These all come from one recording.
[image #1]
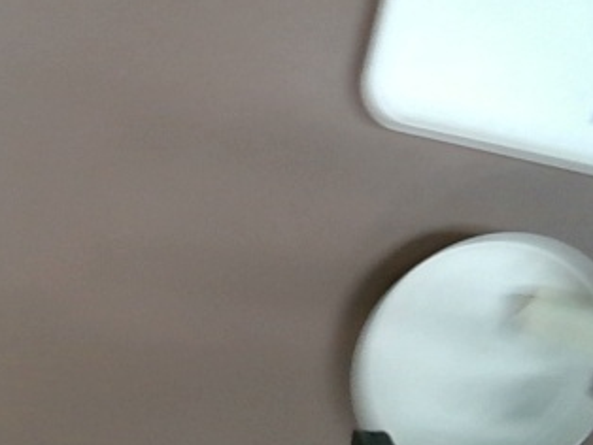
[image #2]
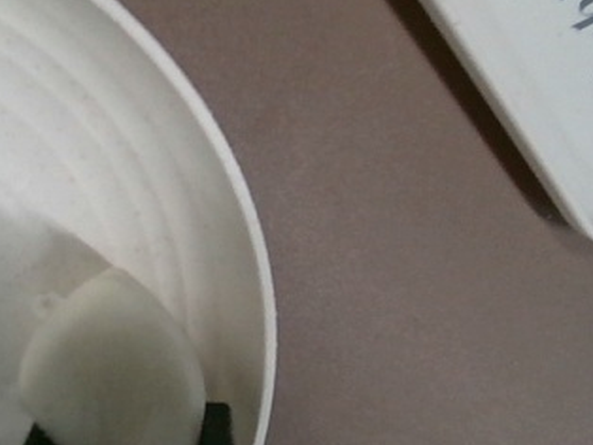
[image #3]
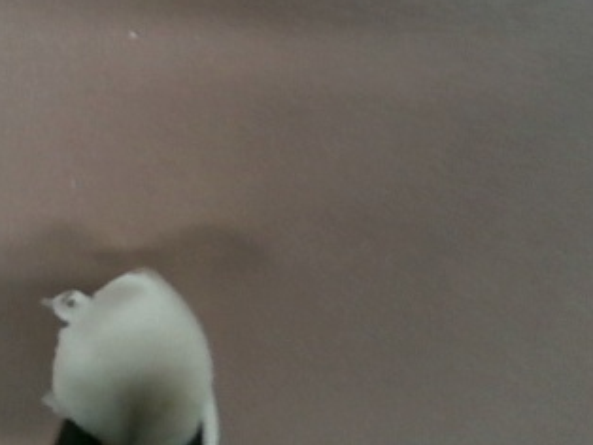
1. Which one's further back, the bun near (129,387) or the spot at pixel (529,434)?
the spot at pixel (529,434)
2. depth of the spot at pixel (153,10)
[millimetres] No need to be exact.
around 140 mm
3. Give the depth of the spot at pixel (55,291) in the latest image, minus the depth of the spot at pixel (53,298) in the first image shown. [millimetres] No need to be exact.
-329 mm
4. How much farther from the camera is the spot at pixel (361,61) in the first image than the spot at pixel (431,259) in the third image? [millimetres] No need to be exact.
343 mm
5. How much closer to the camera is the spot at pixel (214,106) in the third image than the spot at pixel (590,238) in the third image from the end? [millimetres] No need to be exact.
461 mm
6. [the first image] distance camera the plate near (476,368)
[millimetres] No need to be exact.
around 599 mm
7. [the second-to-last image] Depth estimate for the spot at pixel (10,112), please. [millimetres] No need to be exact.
around 141 mm
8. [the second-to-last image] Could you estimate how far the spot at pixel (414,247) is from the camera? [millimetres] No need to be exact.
around 211 mm
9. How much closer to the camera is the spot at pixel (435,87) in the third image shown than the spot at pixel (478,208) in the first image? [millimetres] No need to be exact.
415 mm
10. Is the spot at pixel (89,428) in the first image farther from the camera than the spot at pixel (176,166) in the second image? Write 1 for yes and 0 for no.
1
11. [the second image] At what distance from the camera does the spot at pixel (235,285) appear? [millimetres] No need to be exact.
around 167 mm
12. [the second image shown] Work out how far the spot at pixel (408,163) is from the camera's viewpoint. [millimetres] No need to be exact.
around 203 mm
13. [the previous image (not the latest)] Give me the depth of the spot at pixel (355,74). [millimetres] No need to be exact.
around 188 mm
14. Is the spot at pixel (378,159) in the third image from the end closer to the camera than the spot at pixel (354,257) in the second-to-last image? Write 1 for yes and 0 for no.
0
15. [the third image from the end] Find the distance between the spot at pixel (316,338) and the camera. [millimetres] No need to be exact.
around 558 mm
